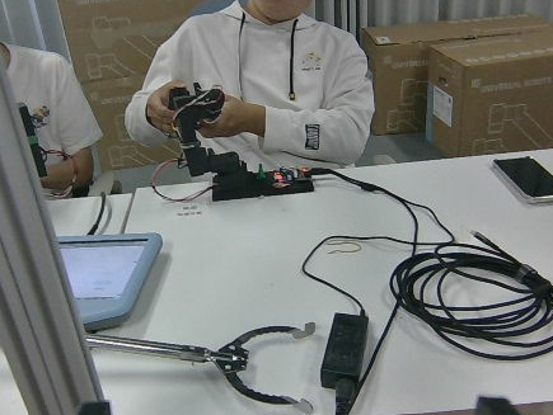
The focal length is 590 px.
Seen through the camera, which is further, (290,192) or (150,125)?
(150,125)

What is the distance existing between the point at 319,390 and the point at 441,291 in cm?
24.9

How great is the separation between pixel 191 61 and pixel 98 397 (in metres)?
1.06

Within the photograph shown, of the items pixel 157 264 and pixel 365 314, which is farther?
pixel 157 264

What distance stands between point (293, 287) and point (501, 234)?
35.4cm

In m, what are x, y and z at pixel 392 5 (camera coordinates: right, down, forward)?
(0.634, -1.111, 3.269)

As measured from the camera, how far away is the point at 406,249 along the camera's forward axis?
3.106ft

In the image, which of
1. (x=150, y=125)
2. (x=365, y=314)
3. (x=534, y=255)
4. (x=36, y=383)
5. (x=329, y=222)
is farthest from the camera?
(x=150, y=125)

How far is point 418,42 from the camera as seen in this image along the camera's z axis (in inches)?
116.23

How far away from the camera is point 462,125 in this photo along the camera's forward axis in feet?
8.82

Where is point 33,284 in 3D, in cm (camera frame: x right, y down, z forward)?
(-18.4, 5.9, 44.1)

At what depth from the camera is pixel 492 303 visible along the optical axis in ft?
2.68

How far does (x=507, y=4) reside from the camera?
10.909 feet

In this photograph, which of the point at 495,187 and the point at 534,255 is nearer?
the point at 534,255

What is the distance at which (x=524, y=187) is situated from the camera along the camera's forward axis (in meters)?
1.07

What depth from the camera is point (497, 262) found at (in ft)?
2.88

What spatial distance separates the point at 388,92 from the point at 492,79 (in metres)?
0.59

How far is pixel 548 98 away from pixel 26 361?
106.09 inches

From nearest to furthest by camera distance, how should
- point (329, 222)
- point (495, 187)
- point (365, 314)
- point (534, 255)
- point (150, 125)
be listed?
point (365, 314) < point (534, 255) < point (329, 222) < point (495, 187) < point (150, 125)

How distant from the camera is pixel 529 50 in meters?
2.70

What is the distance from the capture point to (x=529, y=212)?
3.328 ft

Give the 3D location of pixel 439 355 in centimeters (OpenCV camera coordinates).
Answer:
(20.1, 18.4, 74.5)

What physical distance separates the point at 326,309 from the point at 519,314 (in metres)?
0.25
